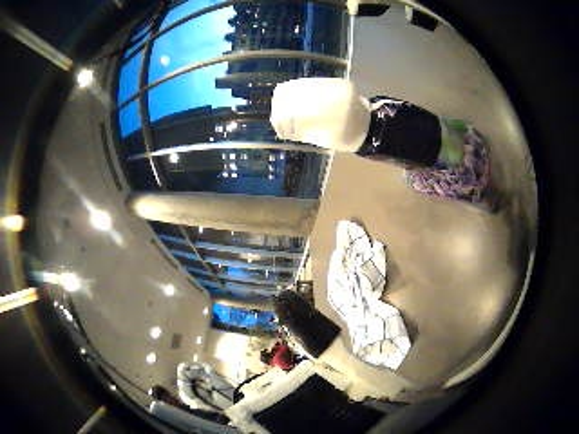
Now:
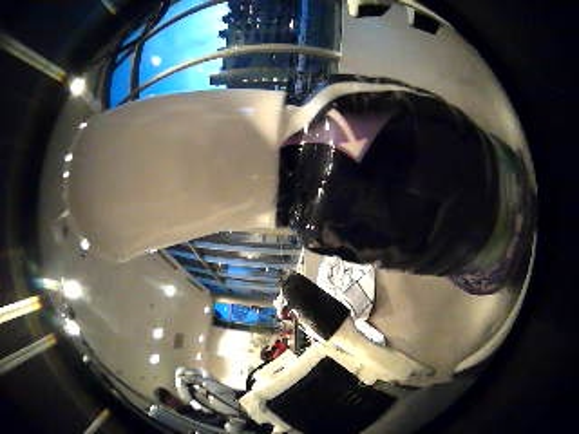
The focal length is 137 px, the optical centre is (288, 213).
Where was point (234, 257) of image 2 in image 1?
[234, 259]
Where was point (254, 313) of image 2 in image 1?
[252, 317]
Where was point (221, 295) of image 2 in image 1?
[220, 297]
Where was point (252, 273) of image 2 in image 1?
[252, 277]
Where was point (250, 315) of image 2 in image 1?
[249, 319]
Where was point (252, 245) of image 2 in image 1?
[253, 247]
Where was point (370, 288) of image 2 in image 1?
[382, 265]
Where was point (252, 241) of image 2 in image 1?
[253, 243]
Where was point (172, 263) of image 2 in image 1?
[173, 262]
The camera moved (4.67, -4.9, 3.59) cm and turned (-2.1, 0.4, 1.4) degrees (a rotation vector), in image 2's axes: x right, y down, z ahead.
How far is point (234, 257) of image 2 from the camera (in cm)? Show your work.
Match in image 1: (234, 259)
Lens distortion: small
With the camera's turn undone = (234, 259) rotated by (2.1, -0.4, -1.4) degrees = (235, 255)
Parallax in y = 255 − 257 = -2 px, too small to triangulate
Estimated depth ≈ 401.7 cm
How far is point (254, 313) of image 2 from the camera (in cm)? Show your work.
Match in image 1: (252, 317)
Lens distortion: too large to triangulate
Estimated depth ≈ 545.5 cm
